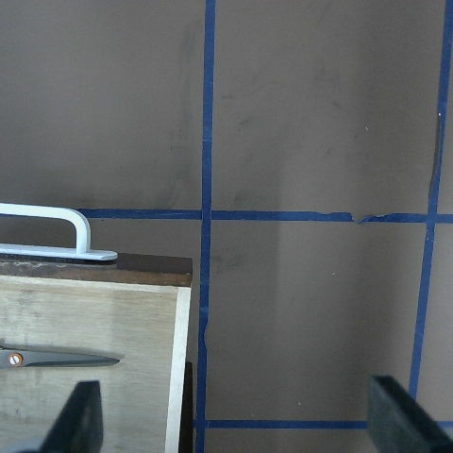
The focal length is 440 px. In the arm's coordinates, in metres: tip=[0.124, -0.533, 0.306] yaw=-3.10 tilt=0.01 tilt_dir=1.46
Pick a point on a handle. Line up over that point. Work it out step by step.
Handle: at (82, 252)
Spot straight below the gripper: (211, 252)
Offset right in the image: about -0.094 m
Offset up in the image: about 0.028 m
Image right, in the arm's axes = (cos(yaw), sin(yaw)) = (cos(-3.10), sin(-3.10)) = (-0.999, -0.042)
Image up, in the arm's axes = (-sin(yaw), cos(yaw)) = (0.042, -0.999)
Move = offset right * image right + offset up * image up = -0.094 * (-0.999, -0.042) + 0.028 * (0.042, -0.999) = (0.095, -0.024) m
New position = tip + move = (0.124, -0.533) + (0.095, -0.024) = (0.219, -0.557) m
Distance to move = sqrt(0.095^2 + (-0.024)^2) = 0.098 m
Lined up to begin with (within 0.02 m)? 0.098 >= 0.02, so no
